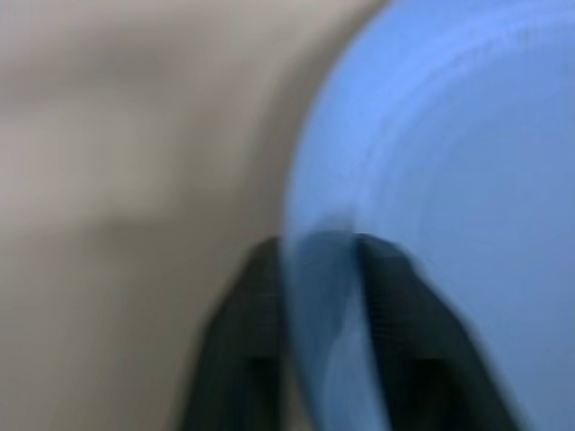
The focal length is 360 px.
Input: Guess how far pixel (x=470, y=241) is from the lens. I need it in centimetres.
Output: Around 10.6 centimetres.
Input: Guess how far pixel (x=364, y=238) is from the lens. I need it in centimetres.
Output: Around 8.9 centimetres.
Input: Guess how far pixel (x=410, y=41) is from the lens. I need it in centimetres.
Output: Around 11.1 centimetres.
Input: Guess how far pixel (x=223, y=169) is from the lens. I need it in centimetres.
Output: Around 11.3 centimetres.
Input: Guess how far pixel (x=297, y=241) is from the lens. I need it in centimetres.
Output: Around 9.2 centimetres.
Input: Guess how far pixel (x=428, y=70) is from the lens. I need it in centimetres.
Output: Around 11.3 centimetres.
